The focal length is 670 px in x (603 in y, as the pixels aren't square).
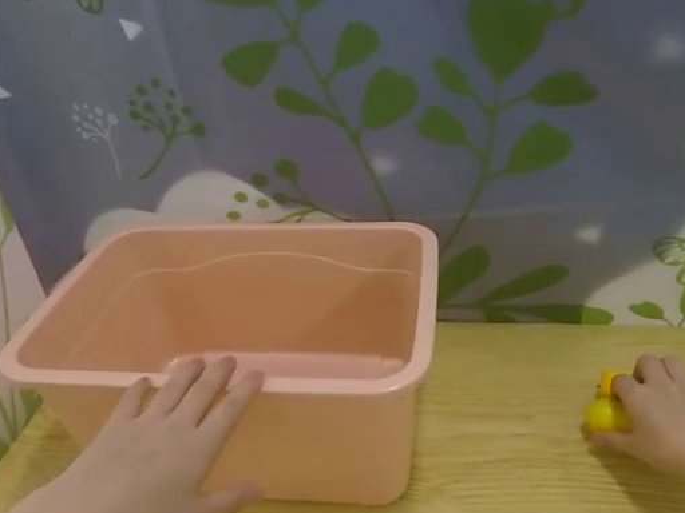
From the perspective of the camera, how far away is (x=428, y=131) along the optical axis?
1.961 feet

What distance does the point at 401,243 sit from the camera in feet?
2.022

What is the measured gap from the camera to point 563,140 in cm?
58.3

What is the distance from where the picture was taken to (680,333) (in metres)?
0.689

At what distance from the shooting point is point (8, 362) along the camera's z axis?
1.652 ft

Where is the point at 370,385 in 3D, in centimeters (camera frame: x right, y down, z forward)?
(2.0, 9.9, 47.9)

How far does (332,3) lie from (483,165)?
0.687ft

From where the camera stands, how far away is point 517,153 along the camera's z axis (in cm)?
60.0

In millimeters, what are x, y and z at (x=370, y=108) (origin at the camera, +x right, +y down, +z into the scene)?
(25, -146, 585)

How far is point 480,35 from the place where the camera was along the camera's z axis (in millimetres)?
536

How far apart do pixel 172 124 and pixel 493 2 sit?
12.37 inches

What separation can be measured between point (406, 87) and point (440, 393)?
12.64 inches

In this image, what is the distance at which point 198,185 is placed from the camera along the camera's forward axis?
2.208 ft

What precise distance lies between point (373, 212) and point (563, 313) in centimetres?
23.9

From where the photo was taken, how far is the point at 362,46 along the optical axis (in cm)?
55.5

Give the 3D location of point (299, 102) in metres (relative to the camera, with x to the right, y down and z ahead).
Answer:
(-0.037, -0.151, 0.580)
